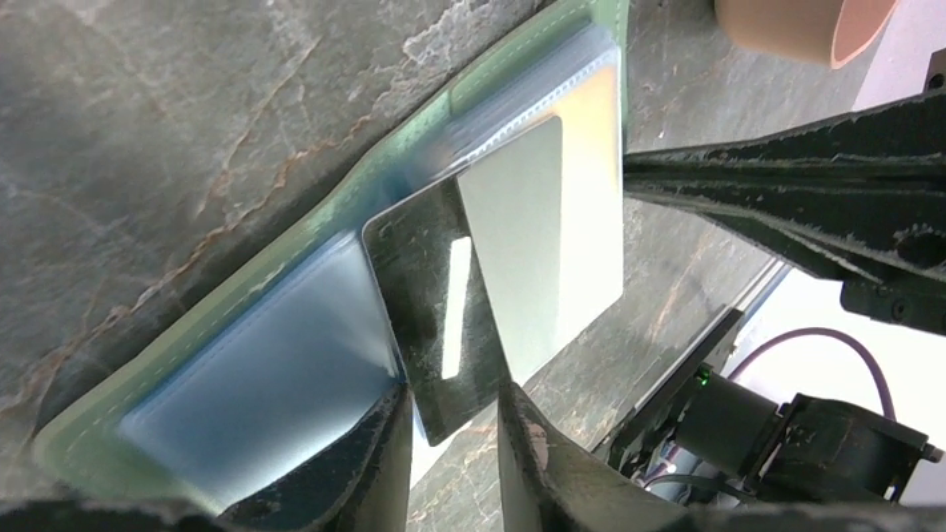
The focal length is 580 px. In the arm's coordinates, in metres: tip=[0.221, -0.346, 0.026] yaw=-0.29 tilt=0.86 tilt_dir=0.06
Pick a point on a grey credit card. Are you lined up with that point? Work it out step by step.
Grey credit card: pixel (446, 306)
Where the gripper would land if it went straight down: (444, 387)
Gap right in the image ≈ 0.001 m
Gap up in the image ≈ 0.026 m
Image right, in the arm's axes = (cos(yaw), sin(yaw)) = (cos(-0.29), sin(-0.29)) = (0.958, -0.286)
Image up, in the arm's axes = (-sin(yaw), cos(yaw)) = (0.286, 0.958)
Move = gap right * image right + gap up * image up = 0.001 * (0.958, -0.286) + 0.026 * (0.286, 0.958) = (0.008, 0.025) m
Target = tip + move = (0.221, -0.346) + (0.008, 0.025) = (0.229, -0.321) m
Distance to move = sqrt(0.008^2 + 0.025^2) = 0.026 m
Lined up (within 0.02 m)? 0.026 >= 0.02, so no
